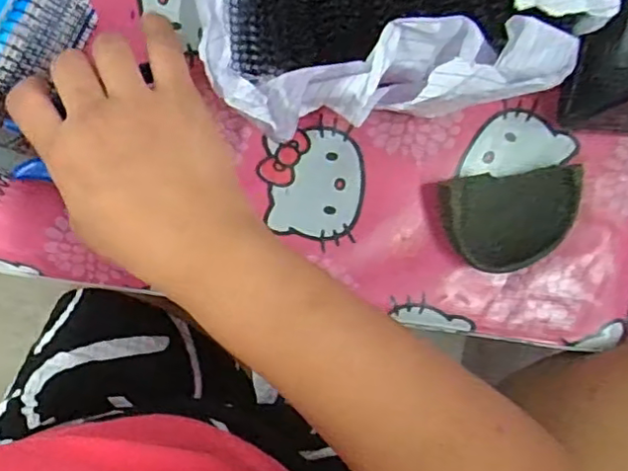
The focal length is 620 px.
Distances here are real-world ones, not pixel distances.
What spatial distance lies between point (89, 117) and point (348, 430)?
193mm

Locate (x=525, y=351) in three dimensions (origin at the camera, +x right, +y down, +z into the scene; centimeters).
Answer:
(16.7, 9.5, 52.7)

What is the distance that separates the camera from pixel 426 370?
0.30 metres

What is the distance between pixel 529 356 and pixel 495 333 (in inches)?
2.68

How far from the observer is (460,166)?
47.6 centimetres

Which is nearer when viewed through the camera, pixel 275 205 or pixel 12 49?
pixel 12 49

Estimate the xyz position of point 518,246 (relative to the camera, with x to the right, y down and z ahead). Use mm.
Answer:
(136, 9, 451)

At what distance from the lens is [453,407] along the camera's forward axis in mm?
294

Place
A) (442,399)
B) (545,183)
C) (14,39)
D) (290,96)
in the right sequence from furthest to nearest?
(545,183)
(290,96)
(14,39)
(442,399)

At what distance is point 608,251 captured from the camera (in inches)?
19.15

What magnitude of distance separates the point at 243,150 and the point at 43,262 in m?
0.17

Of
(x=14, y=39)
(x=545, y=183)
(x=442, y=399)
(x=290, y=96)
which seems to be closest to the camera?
(x=442, y=399)

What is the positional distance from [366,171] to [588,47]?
6.08 inches

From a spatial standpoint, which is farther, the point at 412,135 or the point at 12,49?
the point at 412,135

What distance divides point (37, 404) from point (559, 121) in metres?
0.44

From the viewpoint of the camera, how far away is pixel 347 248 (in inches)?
18.09

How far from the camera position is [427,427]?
0.949ft

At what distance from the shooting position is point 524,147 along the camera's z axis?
18.97 inches

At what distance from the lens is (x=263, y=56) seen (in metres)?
0.45

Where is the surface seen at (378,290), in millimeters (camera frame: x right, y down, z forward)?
(45, 41, 462)

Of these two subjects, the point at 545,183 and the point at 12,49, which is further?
the point at 545,183

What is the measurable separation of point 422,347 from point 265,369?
3.02 inches

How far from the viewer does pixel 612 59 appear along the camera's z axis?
43.1cm
